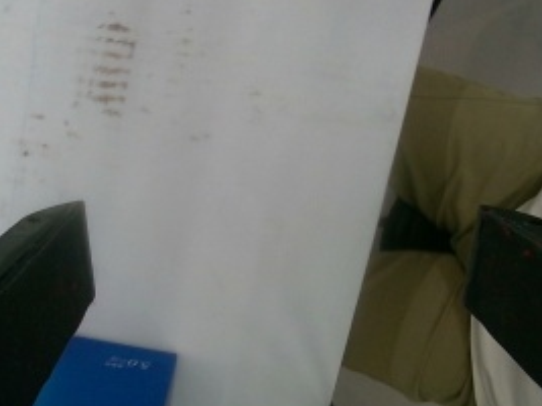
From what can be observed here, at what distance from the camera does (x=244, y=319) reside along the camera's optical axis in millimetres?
366

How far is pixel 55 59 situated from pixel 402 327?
0.451 metres

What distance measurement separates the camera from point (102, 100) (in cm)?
33.6

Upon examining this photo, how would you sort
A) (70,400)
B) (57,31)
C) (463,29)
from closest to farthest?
(70,400), (57,31), (463,29)

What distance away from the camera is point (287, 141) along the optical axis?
0.355m

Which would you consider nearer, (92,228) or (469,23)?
(92,228)

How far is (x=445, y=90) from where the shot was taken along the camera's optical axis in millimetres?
495

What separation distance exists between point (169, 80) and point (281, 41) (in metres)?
0.093

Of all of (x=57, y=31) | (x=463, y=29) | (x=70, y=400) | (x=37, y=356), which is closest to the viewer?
(x=37, y=356)

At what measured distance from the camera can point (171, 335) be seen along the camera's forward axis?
36.2 cm

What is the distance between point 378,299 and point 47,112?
16.09 inches

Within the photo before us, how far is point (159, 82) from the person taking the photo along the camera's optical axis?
339mm

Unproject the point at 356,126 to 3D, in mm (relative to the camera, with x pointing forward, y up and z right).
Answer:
(358, 61, 67)

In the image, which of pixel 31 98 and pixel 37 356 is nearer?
pixel 37 356

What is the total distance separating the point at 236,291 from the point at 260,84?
6.64 inches

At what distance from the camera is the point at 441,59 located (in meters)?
1.066

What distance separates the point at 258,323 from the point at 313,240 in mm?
83

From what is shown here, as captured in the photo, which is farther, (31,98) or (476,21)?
(476,21)

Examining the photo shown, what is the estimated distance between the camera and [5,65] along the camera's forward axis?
32.4 cm

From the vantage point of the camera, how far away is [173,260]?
0.357 metres

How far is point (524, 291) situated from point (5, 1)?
1.261 ft

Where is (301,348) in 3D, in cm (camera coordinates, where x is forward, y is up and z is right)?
(37.2, -12.0, 2.4)

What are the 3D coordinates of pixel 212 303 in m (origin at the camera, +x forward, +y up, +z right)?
(0.363, -0.083, -0.049)
